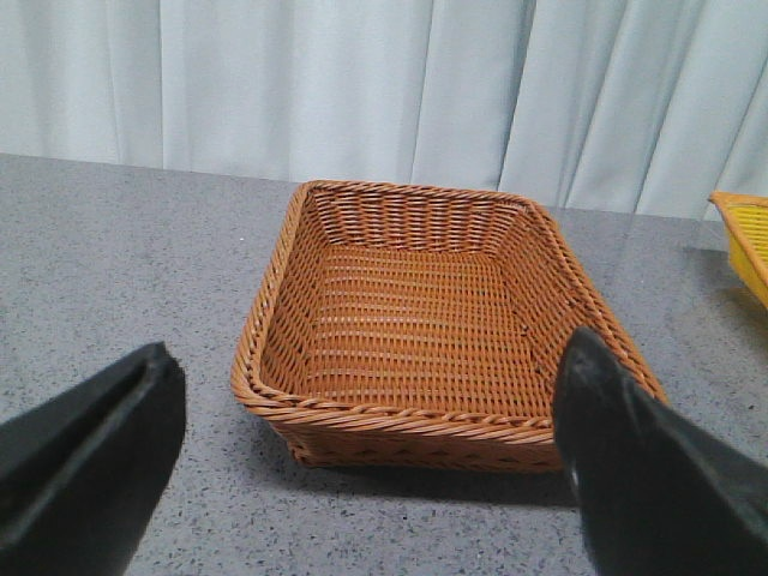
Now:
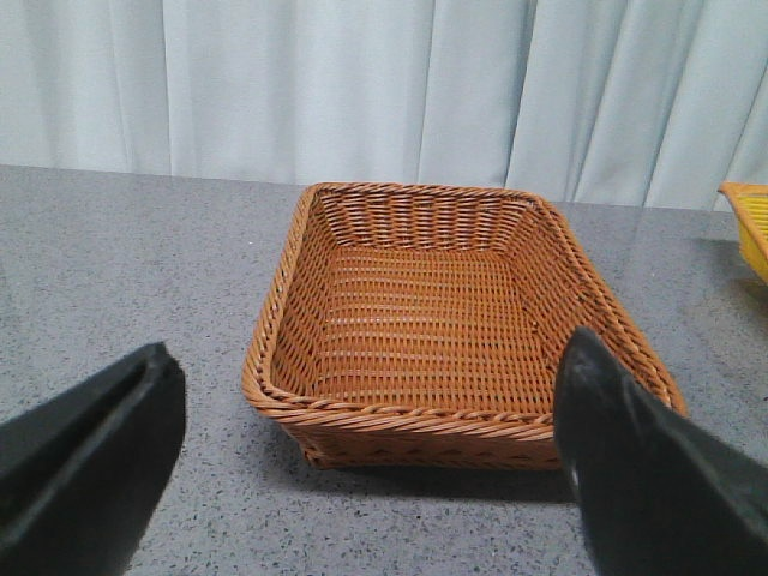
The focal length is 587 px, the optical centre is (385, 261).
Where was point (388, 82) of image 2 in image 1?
[384, 81]
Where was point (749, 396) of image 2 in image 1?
[734, 404]
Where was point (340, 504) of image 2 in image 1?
[326, 503]
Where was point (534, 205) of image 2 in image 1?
[527, 209]
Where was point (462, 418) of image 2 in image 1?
[451, 420]
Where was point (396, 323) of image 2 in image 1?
[386, 323]
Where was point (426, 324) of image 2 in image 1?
[416, 325]
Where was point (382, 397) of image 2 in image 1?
[371, 397]
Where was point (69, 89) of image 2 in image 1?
[61, 78]
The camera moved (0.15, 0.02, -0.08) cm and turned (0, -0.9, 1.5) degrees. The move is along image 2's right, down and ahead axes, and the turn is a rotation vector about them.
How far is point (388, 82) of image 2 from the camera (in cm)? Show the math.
In image 1: (384, 81)
Lens distortion: small
With the camera's turn undone = (384, 81) rotated by (0, 0.9, -1.5) degrees = (389, 81)
Parallax in x = 389 − 388 = 1 px, too small to triangulate
Estimated depth ≈ 71.8 cm
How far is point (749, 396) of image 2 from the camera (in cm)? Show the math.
In image 1: (734, 404)
Lens distortion: small
With the camera's turn undone = (734, 404) rotated by (0, 0.9, -1.5) degrees = (750, 396)
Parallax in x = 750 − 749 = 1 px, too small to triangulate
Estimated depth ≈ 43.8 cm
